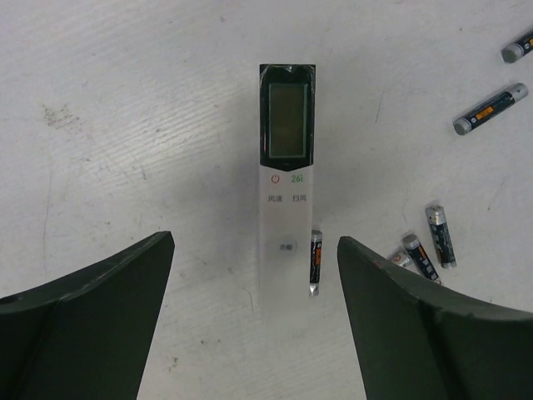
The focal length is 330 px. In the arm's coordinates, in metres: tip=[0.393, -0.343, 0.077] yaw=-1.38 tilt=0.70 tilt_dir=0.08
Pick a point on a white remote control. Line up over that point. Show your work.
White remote control: pixel (286, 208)
Spot straight below the gripper: (249, 213)
Error right in the picture ≈ 0.020 m
Error up in the picture ≈ 0.008 m
Picture right, in the arm's axes = (cos(yaw), sin(yaw)) = (cos(-1.38), sin(-1.38)) = (0.190, -0.982)
Picture up, in the arm's axes = (-sin(yaw), cos(yaw)) = (0.982, 0.190)
Move = error right × picture right + error up × picture up = 0.020 × (0.190, -0.982) + 0.008 × (0.982, 0.190) = (0.012, -0.018) m
Target = tip + move = (0.393, -0.343) + (0.012, -0.018) = (0.405, -0.361) m
Length of the move = √(0.012² + (-0.018)²) = 0.022 m
Lined up to begin with (within 0.02 m)? 0.022 ≥ 0.02, so no
